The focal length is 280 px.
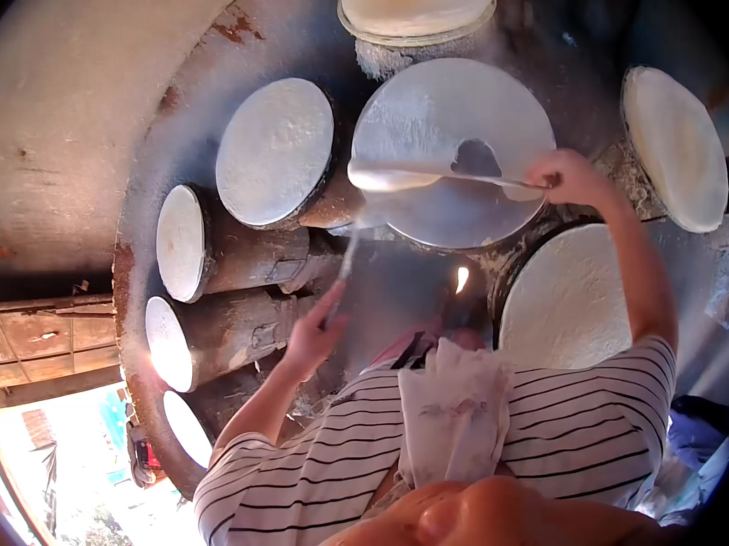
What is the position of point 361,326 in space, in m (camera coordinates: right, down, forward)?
(-0.017, 0.284, 1.466)

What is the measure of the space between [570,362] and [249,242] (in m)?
0.90

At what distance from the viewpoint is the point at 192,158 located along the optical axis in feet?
2.82

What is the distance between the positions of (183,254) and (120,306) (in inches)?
20.60

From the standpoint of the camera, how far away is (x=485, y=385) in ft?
0.77

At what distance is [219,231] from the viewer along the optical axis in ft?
2.38

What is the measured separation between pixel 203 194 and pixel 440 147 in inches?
26.61

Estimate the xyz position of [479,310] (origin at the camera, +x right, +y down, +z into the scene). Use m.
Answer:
(0.540, 0.180, 1.230)

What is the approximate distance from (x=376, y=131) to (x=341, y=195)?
21.4 cm

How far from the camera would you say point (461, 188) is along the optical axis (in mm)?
425

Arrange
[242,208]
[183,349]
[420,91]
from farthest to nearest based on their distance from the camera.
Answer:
[183,349]
[242,208]
[420,91]

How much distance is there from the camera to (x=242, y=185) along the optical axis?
611 millimetres

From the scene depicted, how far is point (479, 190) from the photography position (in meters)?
0.41

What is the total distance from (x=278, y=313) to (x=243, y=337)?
0.24 meters

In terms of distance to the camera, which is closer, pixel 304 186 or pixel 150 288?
pixel 304 186

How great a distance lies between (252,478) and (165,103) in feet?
3.32

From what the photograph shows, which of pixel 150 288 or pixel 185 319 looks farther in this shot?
pixel 150 288

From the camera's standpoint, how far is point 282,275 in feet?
3.47

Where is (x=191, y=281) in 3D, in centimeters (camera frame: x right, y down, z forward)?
(-50.8, 3.0, 71.4)

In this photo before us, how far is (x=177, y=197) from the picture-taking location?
72.2 centimetres

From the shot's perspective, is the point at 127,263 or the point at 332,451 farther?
the point at 127,263

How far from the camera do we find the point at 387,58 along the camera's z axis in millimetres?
508

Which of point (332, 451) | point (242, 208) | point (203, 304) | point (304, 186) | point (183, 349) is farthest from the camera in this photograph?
point (203, 304)
